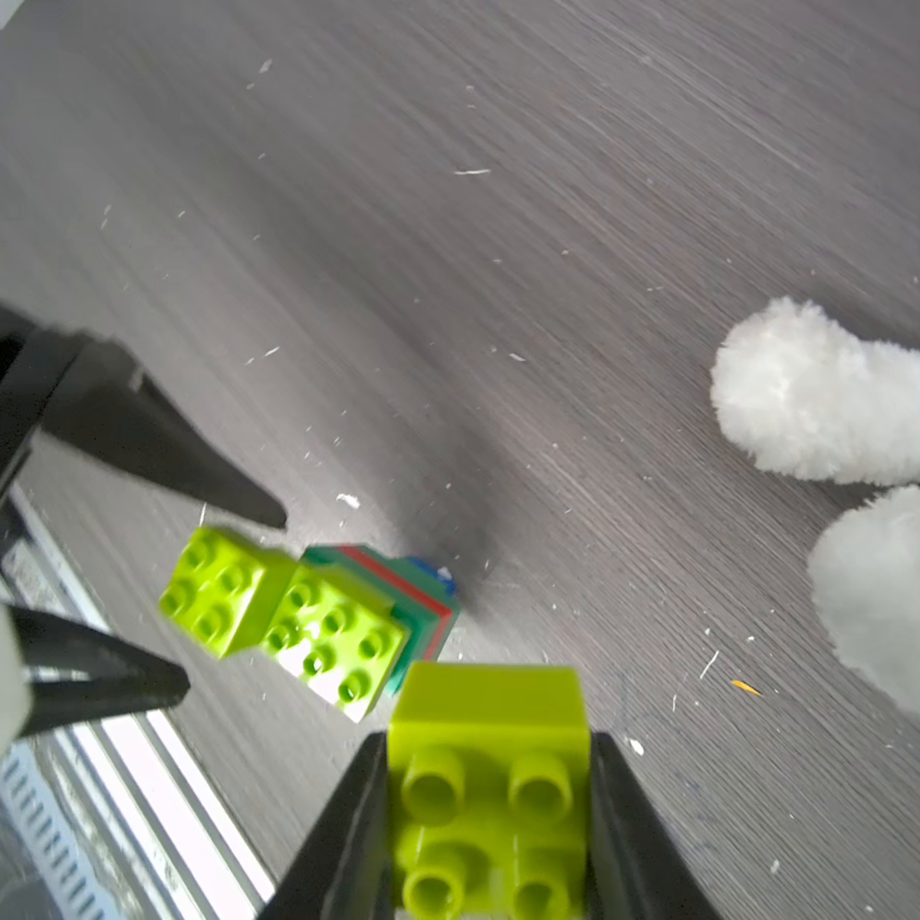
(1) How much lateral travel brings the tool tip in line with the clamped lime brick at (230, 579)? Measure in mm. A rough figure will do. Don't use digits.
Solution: Left ninety-three millimetres
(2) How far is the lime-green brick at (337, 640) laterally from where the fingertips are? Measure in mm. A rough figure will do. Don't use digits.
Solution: Left fifty-nine millimetres
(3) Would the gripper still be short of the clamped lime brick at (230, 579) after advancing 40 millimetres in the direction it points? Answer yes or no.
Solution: Yes
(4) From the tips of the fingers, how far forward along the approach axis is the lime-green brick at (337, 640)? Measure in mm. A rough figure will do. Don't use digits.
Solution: Seventy-seven millimetres
